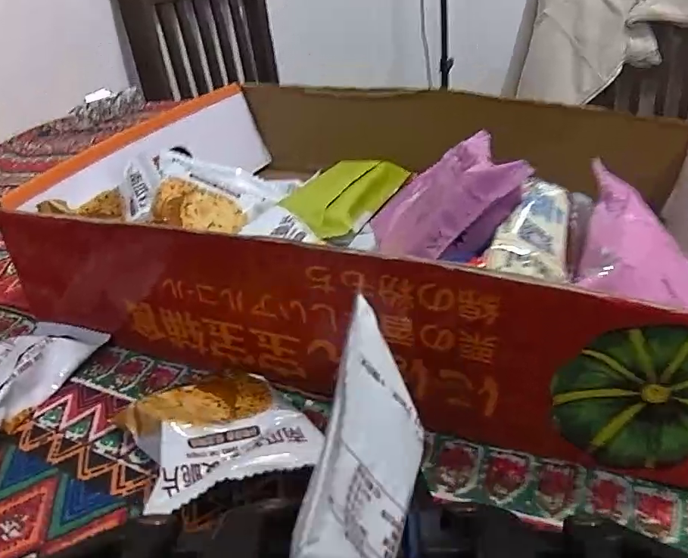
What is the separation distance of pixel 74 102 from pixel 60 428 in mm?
741

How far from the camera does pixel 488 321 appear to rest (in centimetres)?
15.4

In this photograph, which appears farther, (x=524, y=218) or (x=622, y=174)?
(x=622, y=174)

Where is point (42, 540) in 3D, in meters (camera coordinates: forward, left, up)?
(0.159, 0.106, -0.086)

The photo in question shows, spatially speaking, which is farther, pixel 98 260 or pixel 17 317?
pixel 17 317

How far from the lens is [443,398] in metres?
0.179

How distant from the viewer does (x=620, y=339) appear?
13.8 cm

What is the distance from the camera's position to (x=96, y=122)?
0.689 m

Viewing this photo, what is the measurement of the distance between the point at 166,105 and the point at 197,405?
0.629m

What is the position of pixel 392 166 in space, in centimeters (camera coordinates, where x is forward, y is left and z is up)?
(36.4, -3.1, 7.4)

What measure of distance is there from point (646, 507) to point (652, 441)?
2.4cm

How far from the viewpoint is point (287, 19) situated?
4.234 feet

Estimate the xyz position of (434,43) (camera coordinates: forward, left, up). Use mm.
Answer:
(1635, -272, 741)

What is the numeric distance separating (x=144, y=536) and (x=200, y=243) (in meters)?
0.120

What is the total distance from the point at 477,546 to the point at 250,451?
8.5 centimetres

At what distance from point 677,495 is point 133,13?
950mm

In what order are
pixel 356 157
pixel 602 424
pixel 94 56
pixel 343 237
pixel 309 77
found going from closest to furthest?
pixel 602 424 < pixel 343 237 < pixel 356 157 < pixel 94 56 < pixel 309 77

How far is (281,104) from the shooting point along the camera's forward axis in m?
0.408

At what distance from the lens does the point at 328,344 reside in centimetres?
18.7

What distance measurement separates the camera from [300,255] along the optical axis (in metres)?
0.169

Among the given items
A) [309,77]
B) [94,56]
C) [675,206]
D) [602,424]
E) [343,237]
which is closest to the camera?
[602,424]

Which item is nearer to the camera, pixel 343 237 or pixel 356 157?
pixel 343 237

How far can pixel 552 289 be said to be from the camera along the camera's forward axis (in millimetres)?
140
